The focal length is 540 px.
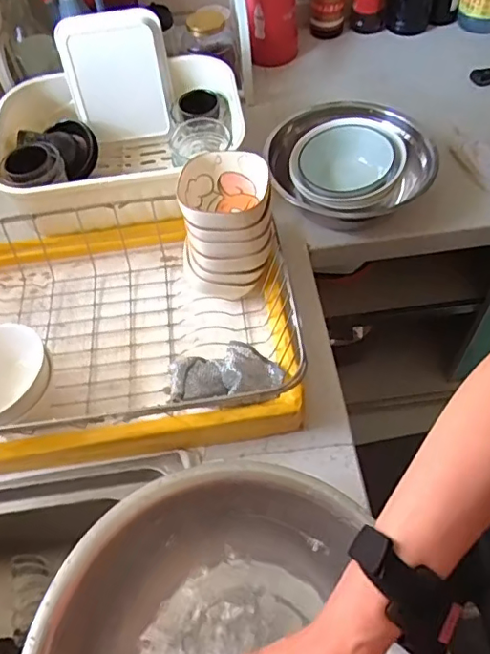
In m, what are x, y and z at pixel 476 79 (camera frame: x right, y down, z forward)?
(0.395, -0.423, 0.890)

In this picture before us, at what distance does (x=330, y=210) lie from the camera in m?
0.678

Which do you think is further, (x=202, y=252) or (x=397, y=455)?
(x=397, y=455)

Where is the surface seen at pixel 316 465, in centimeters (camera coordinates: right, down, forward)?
(7.4, 14.2, 57.2)

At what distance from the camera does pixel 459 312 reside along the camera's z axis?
108.9cm

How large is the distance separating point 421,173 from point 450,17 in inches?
19.40

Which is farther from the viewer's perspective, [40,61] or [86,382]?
[40,61]

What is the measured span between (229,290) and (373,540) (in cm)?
35.7

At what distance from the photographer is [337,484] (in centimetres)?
56.2

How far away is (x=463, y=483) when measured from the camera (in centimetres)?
31.6

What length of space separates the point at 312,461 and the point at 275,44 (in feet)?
2.442

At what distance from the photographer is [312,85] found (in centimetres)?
97.3

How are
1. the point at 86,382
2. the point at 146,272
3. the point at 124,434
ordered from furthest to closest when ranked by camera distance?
the point at 146,272 > the point at 86,382 > the point at 124,434

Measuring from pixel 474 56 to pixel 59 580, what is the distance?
3.324 ft

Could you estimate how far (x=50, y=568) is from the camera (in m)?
0.630

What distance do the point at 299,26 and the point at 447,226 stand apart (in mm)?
511

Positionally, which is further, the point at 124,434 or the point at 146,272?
the point at 146,272

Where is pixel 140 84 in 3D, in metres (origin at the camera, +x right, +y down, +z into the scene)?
(-0.156, -0.363, 0.779)

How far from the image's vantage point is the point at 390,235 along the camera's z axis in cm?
72.6

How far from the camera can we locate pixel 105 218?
0.674 meters

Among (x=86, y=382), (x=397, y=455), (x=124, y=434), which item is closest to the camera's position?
(x=124, y=434)

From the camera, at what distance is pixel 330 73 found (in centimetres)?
99.7

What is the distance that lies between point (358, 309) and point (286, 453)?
535mm
